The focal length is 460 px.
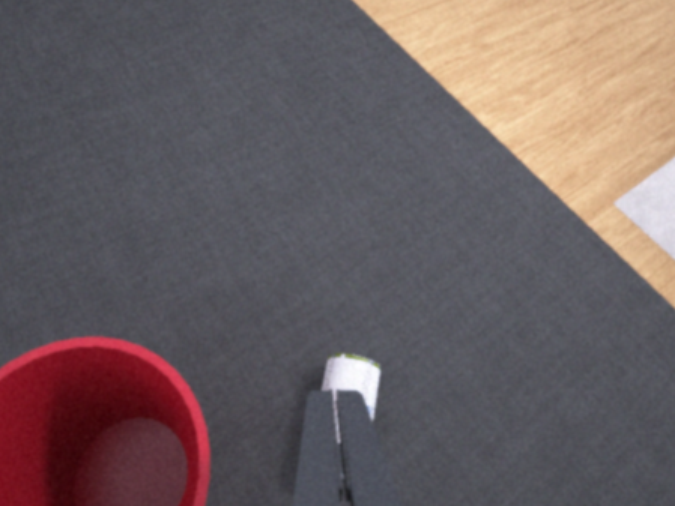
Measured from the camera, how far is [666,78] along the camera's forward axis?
1.940 m

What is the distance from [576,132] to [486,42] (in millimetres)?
504

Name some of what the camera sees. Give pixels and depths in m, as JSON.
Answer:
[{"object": "cup", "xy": [63, 475], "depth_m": 0.188}]

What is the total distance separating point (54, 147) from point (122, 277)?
0.102 meters

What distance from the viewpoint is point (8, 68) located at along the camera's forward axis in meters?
0.288

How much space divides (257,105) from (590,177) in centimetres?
159.6

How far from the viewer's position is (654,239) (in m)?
1.542

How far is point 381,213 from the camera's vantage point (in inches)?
11.51

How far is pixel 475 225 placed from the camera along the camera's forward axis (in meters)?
0.302

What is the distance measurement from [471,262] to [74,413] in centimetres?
22.4

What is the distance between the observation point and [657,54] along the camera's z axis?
2.005m

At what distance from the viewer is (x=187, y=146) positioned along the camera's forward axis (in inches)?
11.31

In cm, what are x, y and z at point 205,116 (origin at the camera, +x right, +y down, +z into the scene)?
(-9.0, -9.3, 30.0)

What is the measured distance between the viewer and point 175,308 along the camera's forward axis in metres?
0.241

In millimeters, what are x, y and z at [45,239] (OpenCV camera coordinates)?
(-164, -8, 243)
